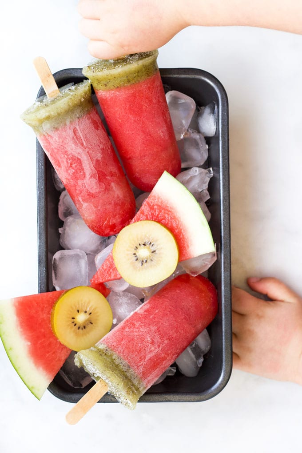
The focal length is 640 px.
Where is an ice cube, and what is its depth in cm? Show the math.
Position in the image: (180, 111)
Edges: (178, 91), (182, 137)
Size in the image = sqrt((182 - 178)**2 + (137 - 91)**2) = 46 px
True size ~ 4.0 cm
Depth = focal length * true size / size in the image = 640 * 4.0 / 46 = 55.7 cm
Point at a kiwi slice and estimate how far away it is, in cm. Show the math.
Position in the image: (145, 253)
Edges: (130, 284), (160, 223)
Size in the image = sqrt((160 - 130)**2 + (284 - 223)**2) = 68 px
True size ~ 5.3 cm
Depth = focal length * true size / size in the image = 640 * 5.3 / 68 = 49.9 cm
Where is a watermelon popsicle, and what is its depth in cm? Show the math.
Position in the image: (84, 156)
Edges: (53, 97), (119, 230)
Size in the image = sqrt((119 - 53)**2 + (230 - 97)**2) = 148 px
True size ~ 11.5 cm
Depth = focal length * true size / size in the image = 640 * 11.5 / 148 = 49.7 cm
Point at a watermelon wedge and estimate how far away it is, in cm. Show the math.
Position in the image: (174, 219)
Edges: (92, 282), (196, 202)
Size in the image = sqrt((196 - 92)**2 + (282 - 202)**2) = 131 px
True size ~ 10.4 cm
Depth = focal length * true size / size in the image = 640 * 10.4 / 131 = 50.8 cm
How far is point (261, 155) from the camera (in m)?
0.607
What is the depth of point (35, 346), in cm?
49.2
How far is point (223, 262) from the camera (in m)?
0.512
